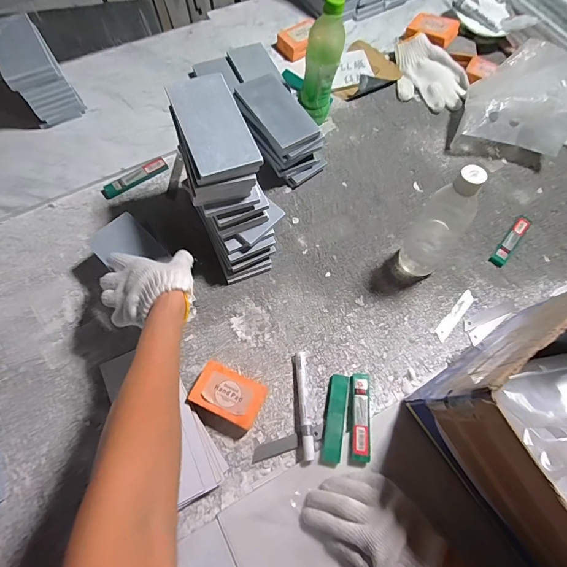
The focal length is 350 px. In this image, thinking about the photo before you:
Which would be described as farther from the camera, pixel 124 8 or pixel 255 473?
pixel 124 8

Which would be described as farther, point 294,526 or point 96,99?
point 96,99

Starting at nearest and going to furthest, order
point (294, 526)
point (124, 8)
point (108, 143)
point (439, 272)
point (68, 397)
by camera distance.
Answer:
point (294, 526) < point (68, 397) < point (439, 272) < point (108, 143) < point (124, 8)

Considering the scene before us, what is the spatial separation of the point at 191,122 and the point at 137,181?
0.25 m

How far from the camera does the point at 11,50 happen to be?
58.3 cm

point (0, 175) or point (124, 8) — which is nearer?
point (0, 175)

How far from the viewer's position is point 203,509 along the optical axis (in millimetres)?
449

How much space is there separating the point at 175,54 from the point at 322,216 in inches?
19.41

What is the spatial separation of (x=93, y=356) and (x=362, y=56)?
0.79 m

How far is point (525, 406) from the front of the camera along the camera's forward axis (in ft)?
1.45

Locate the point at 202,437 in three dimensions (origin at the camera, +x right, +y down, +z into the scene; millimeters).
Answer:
(-107, 204, 466)

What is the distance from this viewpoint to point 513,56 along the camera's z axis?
2.399 ft

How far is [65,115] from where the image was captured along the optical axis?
65.5 centimetres

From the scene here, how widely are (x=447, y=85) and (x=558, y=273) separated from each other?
0.45 metres

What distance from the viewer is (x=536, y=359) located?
476 millimetres

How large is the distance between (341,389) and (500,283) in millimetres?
334

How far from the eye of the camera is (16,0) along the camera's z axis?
1.35m

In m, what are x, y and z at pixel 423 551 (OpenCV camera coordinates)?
(0.160, 0.305, 0.400)

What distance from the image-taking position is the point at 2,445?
466 millimetres

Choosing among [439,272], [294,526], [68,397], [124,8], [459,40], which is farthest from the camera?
[124,8]

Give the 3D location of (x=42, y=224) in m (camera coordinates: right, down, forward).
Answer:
(-0.407, -0.099, 0.592)

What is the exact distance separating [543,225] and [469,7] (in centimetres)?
54.2

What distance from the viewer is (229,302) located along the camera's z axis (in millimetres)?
559
